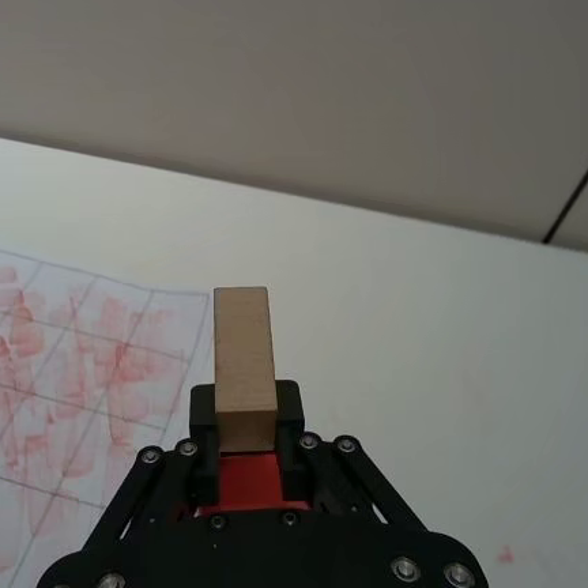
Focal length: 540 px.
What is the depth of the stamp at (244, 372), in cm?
17.2
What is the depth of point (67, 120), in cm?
37.5
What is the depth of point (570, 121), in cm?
30.4
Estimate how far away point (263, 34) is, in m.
0.306
